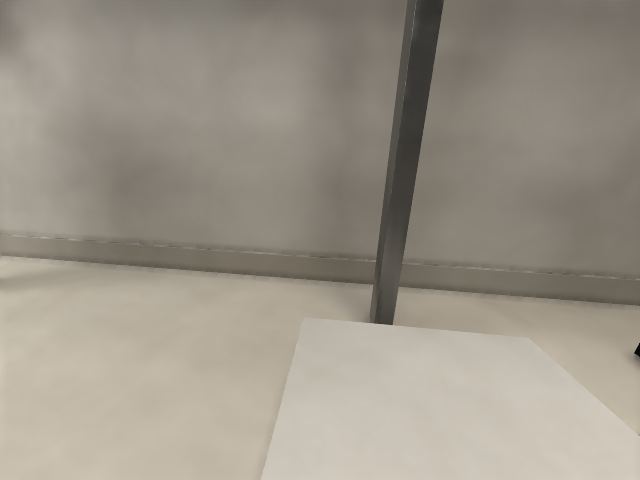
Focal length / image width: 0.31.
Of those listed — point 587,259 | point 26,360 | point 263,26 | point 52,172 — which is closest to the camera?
point 26,360

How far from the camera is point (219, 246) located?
1.120 m

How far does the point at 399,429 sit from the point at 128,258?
1.394 m

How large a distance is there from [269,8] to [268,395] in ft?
4.106

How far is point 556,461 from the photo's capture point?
333mm

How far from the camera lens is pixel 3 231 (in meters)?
1.213

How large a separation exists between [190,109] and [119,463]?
1111 mm

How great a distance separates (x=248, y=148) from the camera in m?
0.972

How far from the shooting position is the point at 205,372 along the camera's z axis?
585mm

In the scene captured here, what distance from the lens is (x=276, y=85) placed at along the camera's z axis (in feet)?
2.930

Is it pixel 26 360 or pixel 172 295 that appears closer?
pixel 26 360

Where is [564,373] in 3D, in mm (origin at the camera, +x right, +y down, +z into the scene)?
(528, 288, 486)

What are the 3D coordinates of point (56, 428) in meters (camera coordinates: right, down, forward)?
(-0.526, 0.376, 0.449)

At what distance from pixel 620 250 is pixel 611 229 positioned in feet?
0.363

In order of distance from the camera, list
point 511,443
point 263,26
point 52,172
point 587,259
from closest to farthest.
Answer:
1. point 511,443
2. point 263,26
3. point 587,259
4. point 52,172

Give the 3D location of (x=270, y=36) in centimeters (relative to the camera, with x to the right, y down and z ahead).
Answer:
(-18.7, -76.7, 84.8)

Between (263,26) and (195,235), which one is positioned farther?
(195,235)

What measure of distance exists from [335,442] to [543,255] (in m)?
1.177

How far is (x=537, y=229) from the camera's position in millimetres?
958

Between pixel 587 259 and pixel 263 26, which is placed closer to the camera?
pixel 263 26

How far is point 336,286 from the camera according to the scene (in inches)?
41.38

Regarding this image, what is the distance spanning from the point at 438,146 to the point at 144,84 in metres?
1.237

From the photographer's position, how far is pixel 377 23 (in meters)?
0.807
